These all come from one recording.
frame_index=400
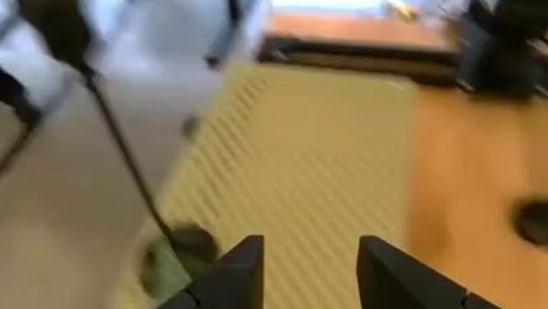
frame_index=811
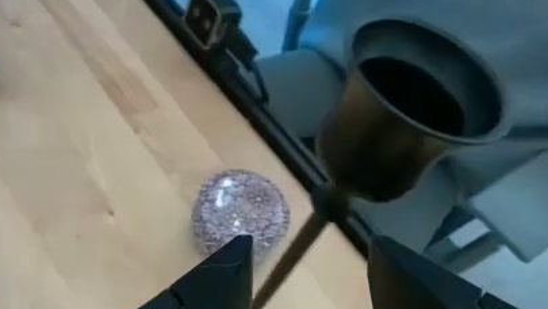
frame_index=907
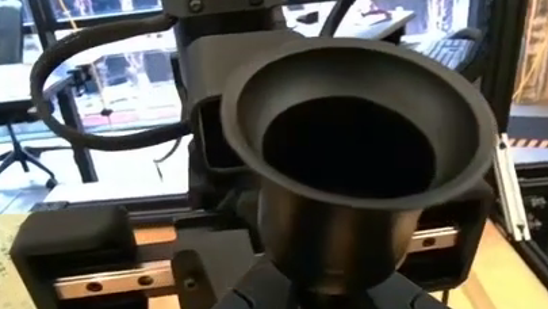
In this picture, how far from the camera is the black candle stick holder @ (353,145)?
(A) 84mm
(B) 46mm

(A) 84mm

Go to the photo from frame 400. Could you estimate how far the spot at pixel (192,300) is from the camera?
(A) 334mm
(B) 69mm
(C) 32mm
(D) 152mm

(B) 69mm

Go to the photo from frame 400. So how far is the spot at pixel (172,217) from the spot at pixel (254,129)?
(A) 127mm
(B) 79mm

(A) 127mm

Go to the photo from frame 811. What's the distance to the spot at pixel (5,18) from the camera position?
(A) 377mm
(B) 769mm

(A) 377mm

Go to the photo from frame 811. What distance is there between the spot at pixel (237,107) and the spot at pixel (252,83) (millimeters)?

27mm

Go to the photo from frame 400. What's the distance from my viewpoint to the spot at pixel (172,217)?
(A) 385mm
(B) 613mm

(A) 385mm

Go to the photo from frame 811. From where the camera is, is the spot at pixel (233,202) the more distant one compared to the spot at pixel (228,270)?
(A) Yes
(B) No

(A) Yes

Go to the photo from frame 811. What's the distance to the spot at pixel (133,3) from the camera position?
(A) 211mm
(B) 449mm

(B) 449mm

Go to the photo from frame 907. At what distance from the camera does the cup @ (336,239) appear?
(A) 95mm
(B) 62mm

(B) 62mm

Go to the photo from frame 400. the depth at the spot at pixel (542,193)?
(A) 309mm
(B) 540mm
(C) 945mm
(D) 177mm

(B) 540mm

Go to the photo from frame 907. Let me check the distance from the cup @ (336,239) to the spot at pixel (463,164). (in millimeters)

25mm

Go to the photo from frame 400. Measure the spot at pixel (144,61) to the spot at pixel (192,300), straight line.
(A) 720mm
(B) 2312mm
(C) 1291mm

(B) 2312mm

